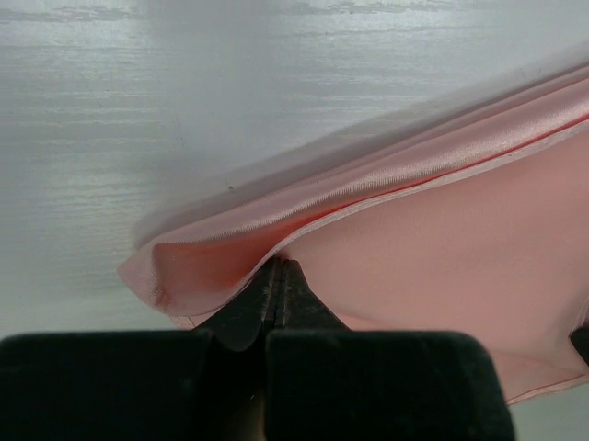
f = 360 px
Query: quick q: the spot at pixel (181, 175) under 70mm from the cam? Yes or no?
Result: No.
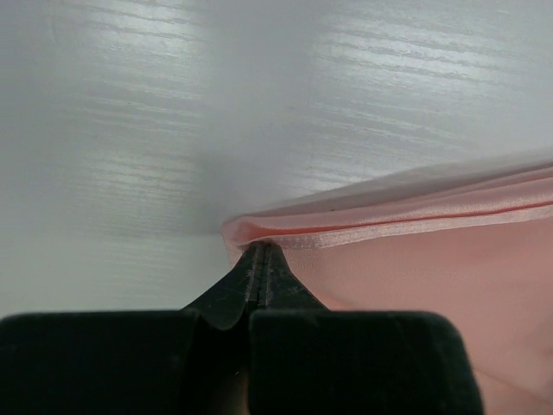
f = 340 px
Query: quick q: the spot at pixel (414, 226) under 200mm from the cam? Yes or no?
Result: Yes.
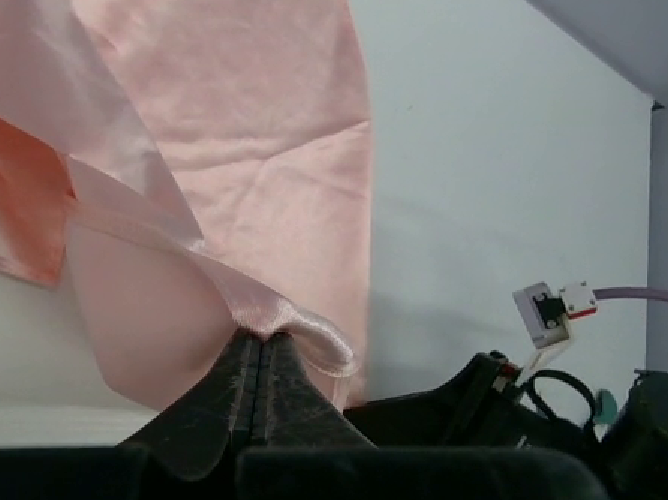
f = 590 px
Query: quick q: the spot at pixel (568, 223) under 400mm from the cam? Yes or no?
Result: No.
